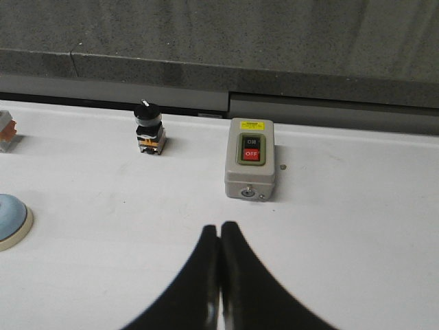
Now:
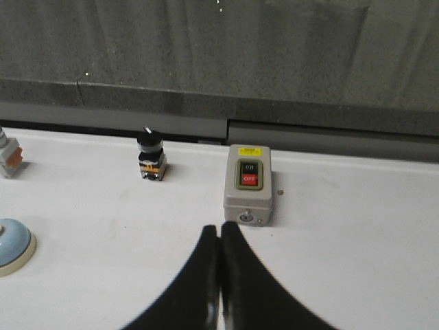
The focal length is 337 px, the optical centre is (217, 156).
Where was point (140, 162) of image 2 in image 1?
[138, 136]
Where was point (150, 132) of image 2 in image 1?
[148, 105]
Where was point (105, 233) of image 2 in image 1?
[104, 208]
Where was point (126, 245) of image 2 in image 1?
[125, 220]
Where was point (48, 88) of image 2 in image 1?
[40, 58]
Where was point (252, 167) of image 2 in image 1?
[254, 141]
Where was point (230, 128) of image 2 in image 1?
[232, 100]
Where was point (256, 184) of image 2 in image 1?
[258, 159]
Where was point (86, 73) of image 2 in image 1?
[80, 43]
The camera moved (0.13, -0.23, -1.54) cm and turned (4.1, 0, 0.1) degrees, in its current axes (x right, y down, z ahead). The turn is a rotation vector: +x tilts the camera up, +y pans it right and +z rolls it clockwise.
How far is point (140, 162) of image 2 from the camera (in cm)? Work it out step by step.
Same point in image 1: (138, 136)
Lens distortion: small
With the camera's turn undone = (138, 136) rotated by (-4.1, 0, -0.1) degrees = (138, 160)
Parallax in x = 138 − 140 = -2 px, too small to triangulate
Depth ≈ 45.8 cm
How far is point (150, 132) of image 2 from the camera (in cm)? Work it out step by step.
Same point in image 1: (148, 105)
Lens distortion: small
With the camera's turn undone = (148, 105) rotated by (-4.1, 0, -0.1) degrees = (148, 130)
Parallax in x = 148 − 150 = -2 px, too small to triangulate
Depth ≈ 44.3 cm
